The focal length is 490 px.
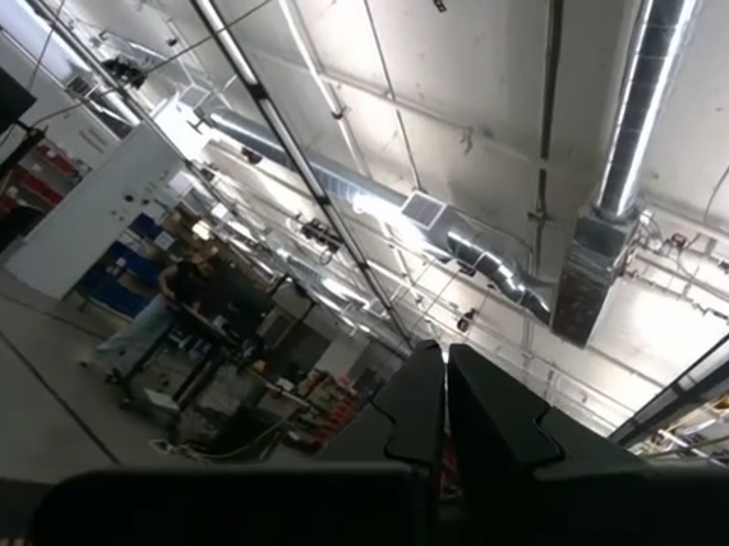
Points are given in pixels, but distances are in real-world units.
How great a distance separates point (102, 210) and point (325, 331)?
8.870ft

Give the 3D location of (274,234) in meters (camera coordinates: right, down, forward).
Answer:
(-1.078, -0.467, 6.055)

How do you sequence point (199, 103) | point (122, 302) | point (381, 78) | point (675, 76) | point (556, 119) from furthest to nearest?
point (122, 302), point (199, 103), point (381, 78), point (556, 119), point (675, 76)

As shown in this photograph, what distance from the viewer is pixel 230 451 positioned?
4333 millimetres

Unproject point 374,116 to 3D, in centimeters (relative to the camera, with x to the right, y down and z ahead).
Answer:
(8.3, -121.2, 380.7)

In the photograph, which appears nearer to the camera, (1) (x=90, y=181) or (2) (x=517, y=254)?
(2) (x=517, y=254)

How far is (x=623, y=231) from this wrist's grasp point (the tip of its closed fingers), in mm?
2853

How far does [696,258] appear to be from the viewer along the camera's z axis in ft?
8.999

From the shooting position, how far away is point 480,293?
4873mm

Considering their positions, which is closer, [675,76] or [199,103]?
[675,76]

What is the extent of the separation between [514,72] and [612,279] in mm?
1414

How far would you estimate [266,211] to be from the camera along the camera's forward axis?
597.1 centimetres

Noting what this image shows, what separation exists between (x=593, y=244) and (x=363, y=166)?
7.773 feet

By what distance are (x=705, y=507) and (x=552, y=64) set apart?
108.12 inches

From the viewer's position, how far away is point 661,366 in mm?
3686

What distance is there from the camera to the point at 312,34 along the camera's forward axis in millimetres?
3514

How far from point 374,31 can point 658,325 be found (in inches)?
109.60

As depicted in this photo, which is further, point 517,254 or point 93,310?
point 93,310

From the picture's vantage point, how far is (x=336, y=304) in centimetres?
598.7

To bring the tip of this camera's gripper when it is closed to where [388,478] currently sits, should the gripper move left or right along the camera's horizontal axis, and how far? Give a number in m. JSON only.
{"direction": "left", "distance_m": 0.017}

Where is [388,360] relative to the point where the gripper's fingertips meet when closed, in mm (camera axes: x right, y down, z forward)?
(264, 993, 5592)

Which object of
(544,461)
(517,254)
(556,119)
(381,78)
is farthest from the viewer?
(517,254)

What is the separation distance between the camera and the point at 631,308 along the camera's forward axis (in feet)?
11.129

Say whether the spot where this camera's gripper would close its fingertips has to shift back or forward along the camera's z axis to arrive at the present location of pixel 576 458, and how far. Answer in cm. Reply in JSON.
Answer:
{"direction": "back", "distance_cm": 5.2}

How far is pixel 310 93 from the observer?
4.134 m

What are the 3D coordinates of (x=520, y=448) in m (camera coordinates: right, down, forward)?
(0.020, 0.022, 0.061)

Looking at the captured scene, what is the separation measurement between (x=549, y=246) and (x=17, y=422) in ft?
11.754
